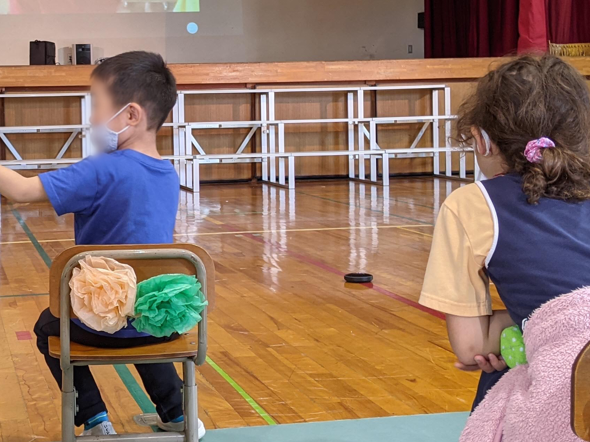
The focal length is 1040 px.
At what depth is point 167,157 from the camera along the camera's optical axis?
848 centimetres

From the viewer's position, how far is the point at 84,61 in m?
9.55

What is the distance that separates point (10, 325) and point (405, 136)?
641 centimetres

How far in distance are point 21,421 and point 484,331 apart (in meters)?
1.49

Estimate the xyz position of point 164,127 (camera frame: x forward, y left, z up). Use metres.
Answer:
(9.23, 1.16, 0.83)

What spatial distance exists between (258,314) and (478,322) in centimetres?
237

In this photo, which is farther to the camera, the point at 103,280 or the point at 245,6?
the point at 245,6

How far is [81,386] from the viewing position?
2491 millimetres

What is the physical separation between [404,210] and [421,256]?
1.88m

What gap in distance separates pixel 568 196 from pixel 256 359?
6.13 ft

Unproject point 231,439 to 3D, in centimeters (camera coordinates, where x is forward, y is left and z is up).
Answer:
(259, 16, -53)

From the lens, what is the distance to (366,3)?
41.0ft

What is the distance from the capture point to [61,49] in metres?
11.1

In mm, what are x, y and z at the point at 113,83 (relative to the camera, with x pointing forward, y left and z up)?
(2233, 394, 298)

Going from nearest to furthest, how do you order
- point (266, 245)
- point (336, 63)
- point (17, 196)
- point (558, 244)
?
point (558, 244) → point (17, 196) → point (266, 245) → point (336, 63)

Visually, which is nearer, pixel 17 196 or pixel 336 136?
pixel 17 196

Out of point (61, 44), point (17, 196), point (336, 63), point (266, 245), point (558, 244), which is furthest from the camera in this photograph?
point (61, 44)

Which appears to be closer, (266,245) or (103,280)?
(103,280)

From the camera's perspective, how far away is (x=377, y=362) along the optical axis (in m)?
3.34

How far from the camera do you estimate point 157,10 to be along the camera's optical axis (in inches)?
454

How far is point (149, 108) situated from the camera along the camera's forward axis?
226cm

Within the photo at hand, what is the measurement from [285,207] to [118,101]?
5171mm

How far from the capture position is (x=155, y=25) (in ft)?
37.9
